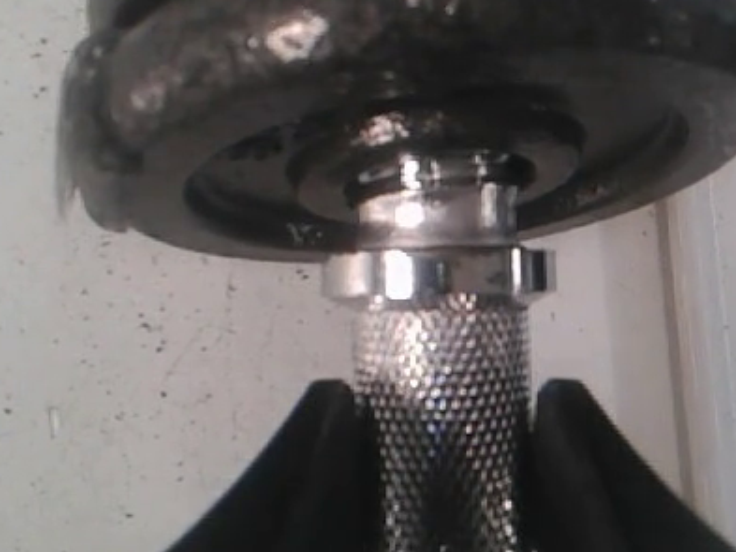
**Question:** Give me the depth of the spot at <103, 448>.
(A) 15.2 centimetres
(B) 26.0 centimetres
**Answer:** (A)

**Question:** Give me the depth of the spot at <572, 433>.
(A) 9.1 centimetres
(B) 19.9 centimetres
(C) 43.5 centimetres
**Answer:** (A)

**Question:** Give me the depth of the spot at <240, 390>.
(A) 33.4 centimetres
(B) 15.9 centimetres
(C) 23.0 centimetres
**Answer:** (B)

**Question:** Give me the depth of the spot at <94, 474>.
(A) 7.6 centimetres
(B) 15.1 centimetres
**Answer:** (B)

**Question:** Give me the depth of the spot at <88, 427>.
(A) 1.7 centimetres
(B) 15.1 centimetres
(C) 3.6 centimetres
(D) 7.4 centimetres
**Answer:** (B)

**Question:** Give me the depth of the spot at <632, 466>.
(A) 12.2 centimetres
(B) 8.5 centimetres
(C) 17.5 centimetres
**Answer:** (B)

